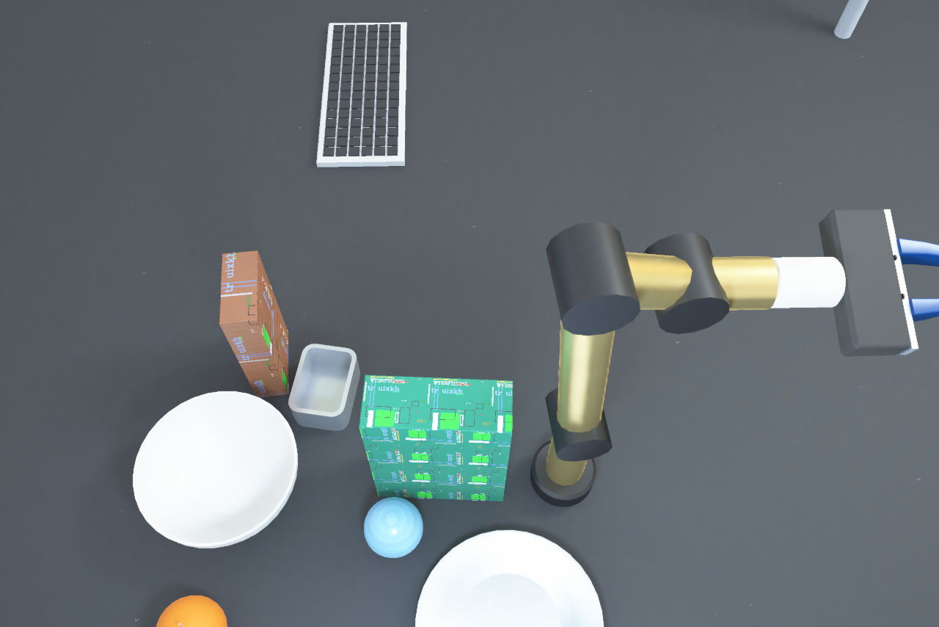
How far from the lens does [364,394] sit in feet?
2.676

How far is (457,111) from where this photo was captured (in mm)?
1297

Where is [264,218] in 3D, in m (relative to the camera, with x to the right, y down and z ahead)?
(-0.295, -0.137, 1.190)

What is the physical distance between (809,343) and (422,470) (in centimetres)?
55.4

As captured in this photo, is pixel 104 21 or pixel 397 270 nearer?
pixel 397 270

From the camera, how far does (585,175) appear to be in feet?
4.051

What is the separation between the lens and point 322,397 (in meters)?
1.046

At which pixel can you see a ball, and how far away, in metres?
[393, 527], 0.900 metres

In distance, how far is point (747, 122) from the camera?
129.1 centimetres

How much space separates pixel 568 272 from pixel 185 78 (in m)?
0.972

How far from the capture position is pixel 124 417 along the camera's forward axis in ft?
3.390

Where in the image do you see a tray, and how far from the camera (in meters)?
(325,387), 1.053 meters

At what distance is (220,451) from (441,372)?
0.946 feet

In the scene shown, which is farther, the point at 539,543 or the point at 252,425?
the point at 252,425

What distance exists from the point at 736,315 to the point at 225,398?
671 millimetres

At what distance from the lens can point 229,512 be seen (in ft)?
3.181

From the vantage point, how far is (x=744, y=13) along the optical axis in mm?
1417

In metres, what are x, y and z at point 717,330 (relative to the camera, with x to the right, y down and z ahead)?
(0.330, 0.022, 1.103)

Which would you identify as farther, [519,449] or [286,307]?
[286,307]
